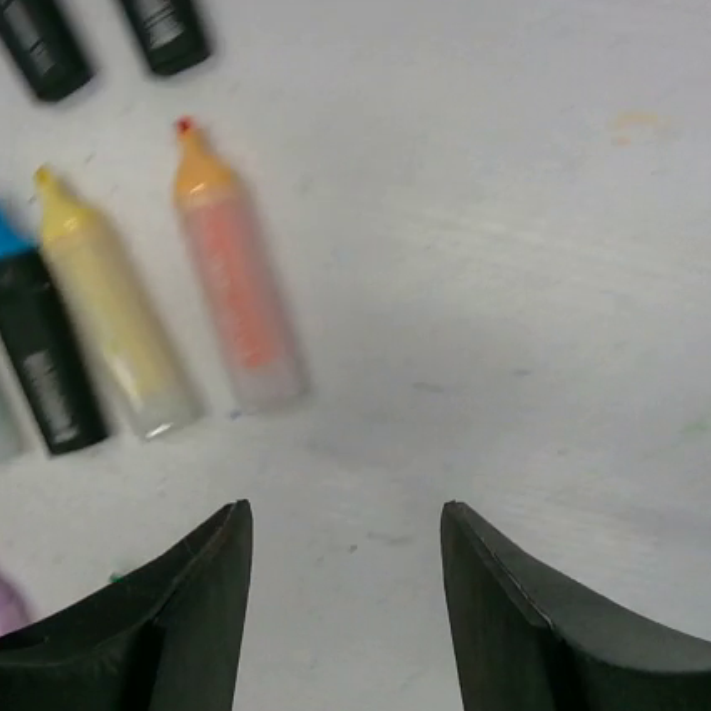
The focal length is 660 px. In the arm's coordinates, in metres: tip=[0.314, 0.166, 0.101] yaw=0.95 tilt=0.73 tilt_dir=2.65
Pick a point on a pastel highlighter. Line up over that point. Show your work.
Pastel highlighter: pixel (221, 227)
Spot straight below the gripper: (375, 419)
Error right in the picture: about -0.051 m
Error up in the picture: about 0.066 m
Picture right, in the arm's axes = (cos(yaw), sin(yaw)) = (cos(0.95), sin(0.95)) = (0.582, 0.813)
Picture up, in the arm's axes = (-sin(yaw), cos(yaw)) = (-0.813, 0.582)
Move = error right * picture right + error up * picture up = -0.051 * (0.582, 0.813) + 0.066 * (-0.813, 0.582) = (-0.083, -0.003) m
Goal = tip + move = (0.314, 0.166) + (-0.083, -0.003) = (0.231, 0.163) m
Length of the move = sqrt((-0.083)^2 + (-0.003)^2) = 0.083 m
Lined up to begin with (within 0.02 m)? 0.083 >= 0.02, so no
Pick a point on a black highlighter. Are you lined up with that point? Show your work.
Black highlighter: pixel (30, 24)
Spot straight below the gripper: (375, 419)
Error right in the picture: about -0.113 m
Error up in the picture: about 0.133 m
Picture right, in the arm's axes = (cos(yaw), sin(yaw)) = (cos(0.95), sin(0.95)) = (0.582, 0.813)
Picture up, in the arm's axes = (-sin(yaw), cos(yaw)) = (-0.813, 0.582)
Move = error right * picture right + error up * picture up = -0.113 * (0.582, 0.813) + 0.133 * (-0.813, 0.582) = (-0.174, -0.014) m
Goal = tip + move = (0.314, 0.166) + (-0.174, -0.014) = (0.140, 0.152) m
Length of the move = sqrt((-0.174)^2 + (-0.014)^2) = 0.175 m
Lined up (within 0.02 m)? 0.175 >= 0.02, so no
